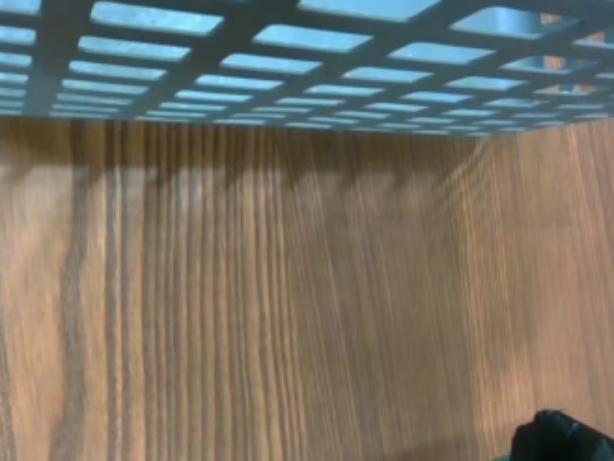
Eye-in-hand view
distance from the surface at [2, 60] to the surface at [2, 252]	0.142 meters.
nearer to lens (the surface at [2, 60] / the surface at [473, 73])	The surface at [2, 60].
real distance the surface at [428, 200] to the surface at [411, 148]	0.034 meters.
